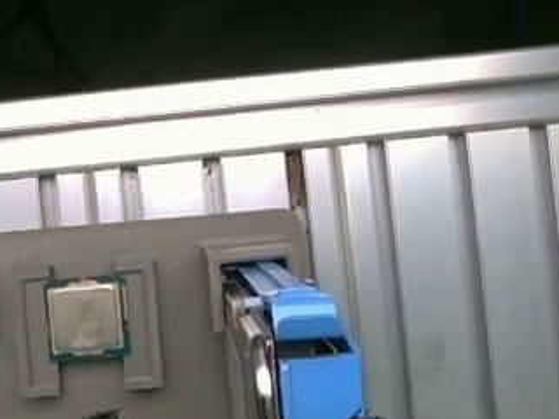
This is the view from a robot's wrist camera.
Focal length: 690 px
Depth to the disk at pixel (306, 377), please. Tell me briefly.
Answer:
From the viewpoint of this photo, the disk at pixel (306, 377) is 0.178 m away.
Is the grey fixture plate at pixel (180, 254) less than 0.21 m away from where the picture was taken? Write 1 for yes and 0 for no.
Answer:
0
Distance, point (505, 370) to the disk at pixel (306, 377)? Tell me briefly.
Answer:
The distance of point (505, 370) from the disk at pixel (306, 377) is about 0.206 m.
Give the depth of the processor chip at pixel (84, 316) relative to the camera. Tell me briefly.
Answer:
The camera is separated from the processor chip at pixel (84, 316) by 0.305 m.
